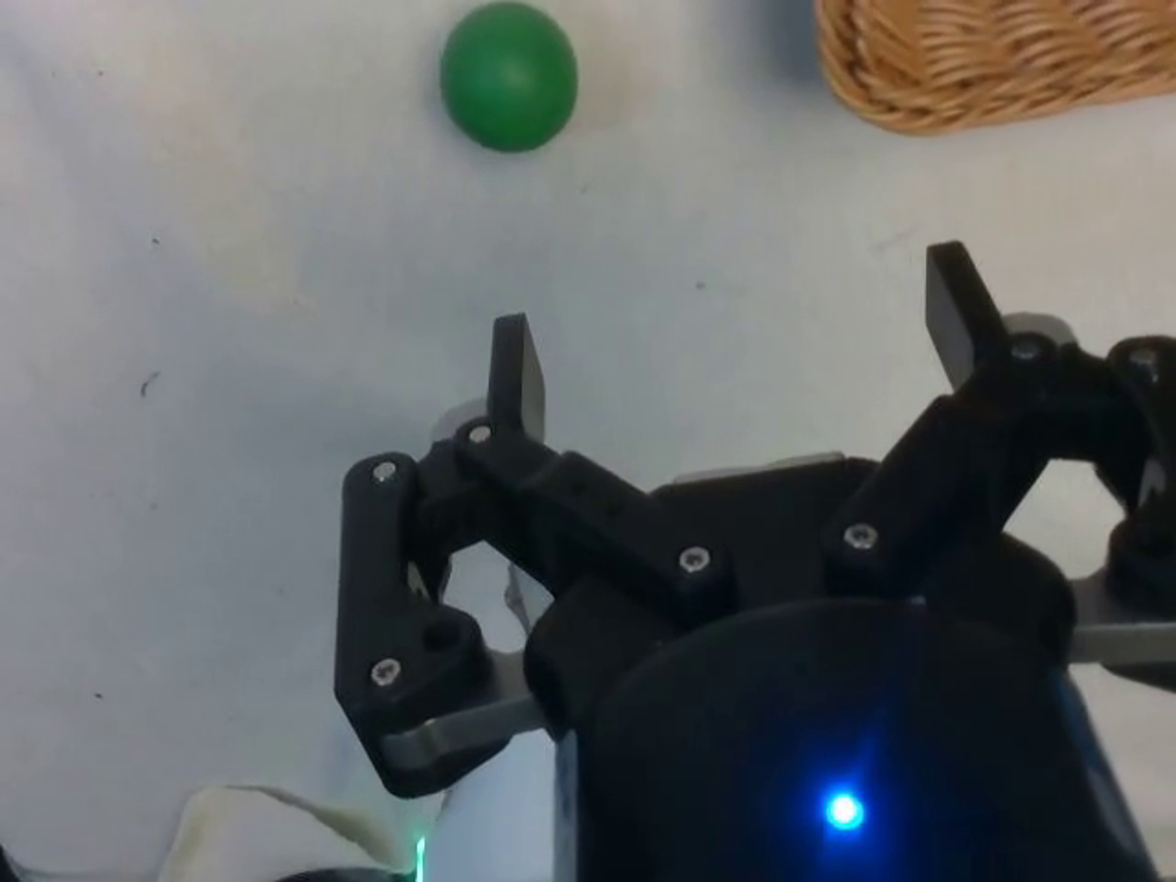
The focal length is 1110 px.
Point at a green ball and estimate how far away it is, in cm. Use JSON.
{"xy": [509, 72], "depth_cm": 33.6}
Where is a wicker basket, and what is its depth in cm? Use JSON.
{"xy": [1000, 65], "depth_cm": 32.2}
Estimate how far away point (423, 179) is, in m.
0.40
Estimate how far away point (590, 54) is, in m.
0.37
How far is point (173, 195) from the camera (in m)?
0.40
